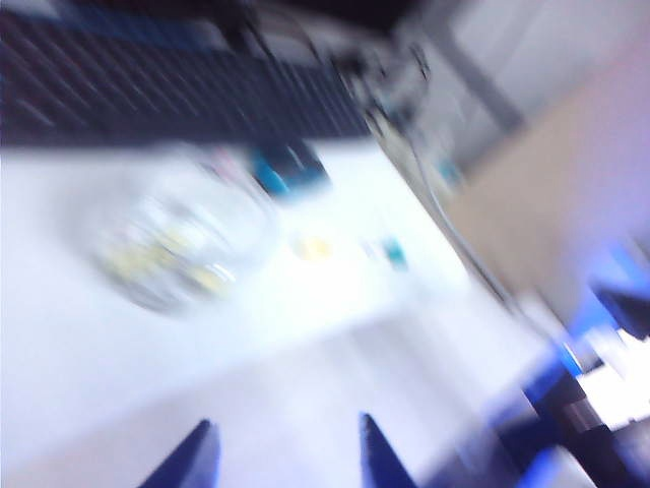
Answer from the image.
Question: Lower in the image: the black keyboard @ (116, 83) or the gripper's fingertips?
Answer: the gripper's fingertips

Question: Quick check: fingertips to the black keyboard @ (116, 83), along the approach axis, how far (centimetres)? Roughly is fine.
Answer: ~33 cm

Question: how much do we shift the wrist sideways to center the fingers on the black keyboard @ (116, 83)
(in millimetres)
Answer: left by 173 mm

